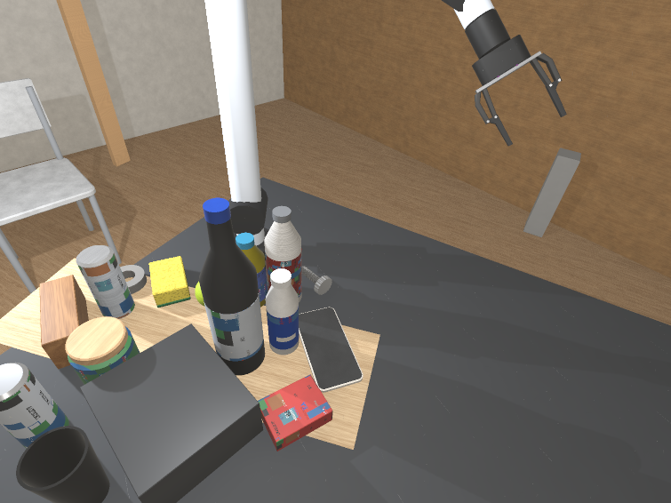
The distance from the camera to the spot at column 590, row 174 is 233.7 centimeters.
Looking through the camera, the can at column 21, row 403 is about 46.7 centimeters away.
In the real scene, the spot at column 234, row 457 and the block at column 60, row 315 are separated by 35.2 centimeters, point to point.
The distance between the lens and the jar at column 99, row 347 is 53.6 centimeters.
The depth of the box at column 172, row 416 is 49.6 centimeters.
From where the picture was taken, the spot at column 200, row 442 is about 47.4 centimeters away.
The z-distance from the camera to the spot at column 234, row 457 is 53.6 centimeters.
